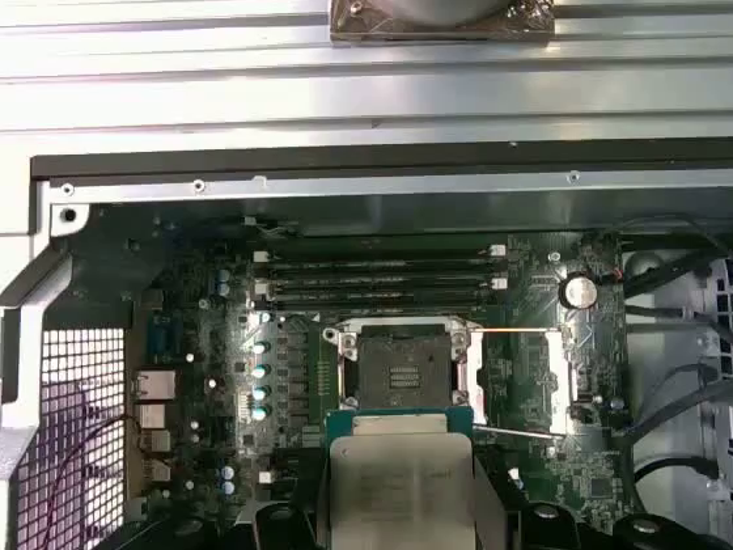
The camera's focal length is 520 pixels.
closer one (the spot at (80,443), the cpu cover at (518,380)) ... the spot at (80,443)
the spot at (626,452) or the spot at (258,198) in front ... the spot at (258,198)
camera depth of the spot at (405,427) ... 15.6cm
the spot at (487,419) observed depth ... 32.6cm
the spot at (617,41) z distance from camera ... 36.9cm
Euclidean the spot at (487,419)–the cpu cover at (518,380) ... 3.2cm
